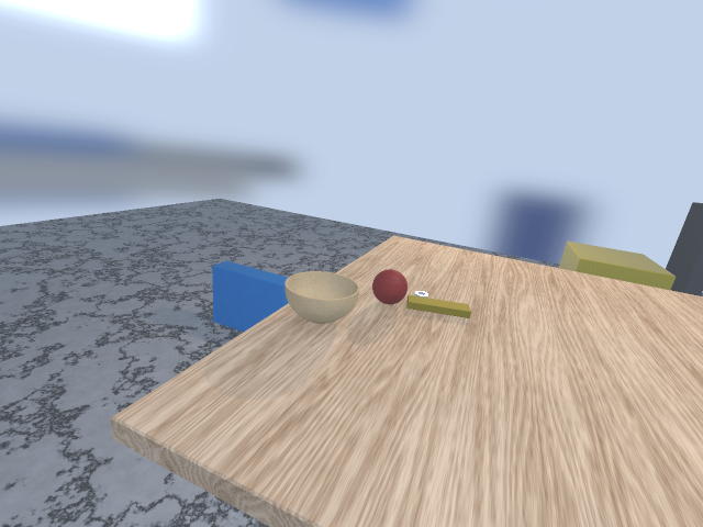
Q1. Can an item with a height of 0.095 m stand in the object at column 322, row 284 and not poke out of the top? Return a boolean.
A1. False

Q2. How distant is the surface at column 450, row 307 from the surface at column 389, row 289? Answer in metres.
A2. Approximately 0.122 m.

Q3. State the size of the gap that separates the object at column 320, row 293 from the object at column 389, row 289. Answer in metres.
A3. Approximately 0.057 m.

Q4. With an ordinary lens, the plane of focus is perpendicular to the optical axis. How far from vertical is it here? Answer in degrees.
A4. Approximately 18°.

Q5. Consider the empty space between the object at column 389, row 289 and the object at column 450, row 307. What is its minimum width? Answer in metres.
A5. Approximately 0.009 m.

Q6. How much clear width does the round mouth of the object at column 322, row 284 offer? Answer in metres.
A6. Approximately 0.115 m.

